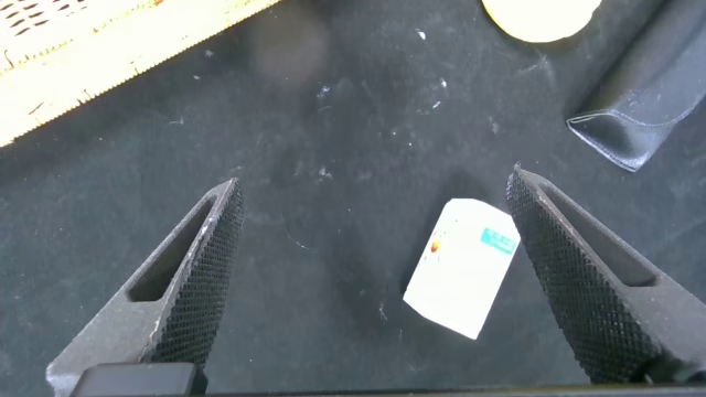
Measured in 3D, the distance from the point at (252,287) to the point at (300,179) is 7.9 cm.
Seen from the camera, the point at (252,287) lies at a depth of 23.7 cm.
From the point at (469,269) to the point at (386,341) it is 8.1 cm.
